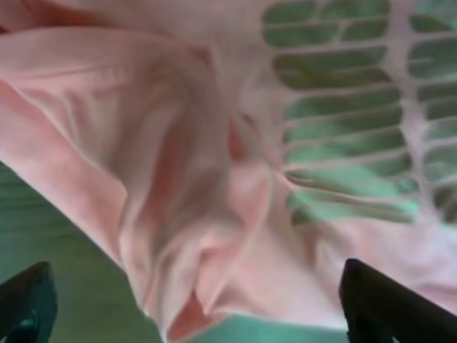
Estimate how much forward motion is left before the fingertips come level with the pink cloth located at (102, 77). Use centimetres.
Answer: Roughly 6.2cm.
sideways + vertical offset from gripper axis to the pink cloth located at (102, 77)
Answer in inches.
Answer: Left 1.5in; up 1.8in.
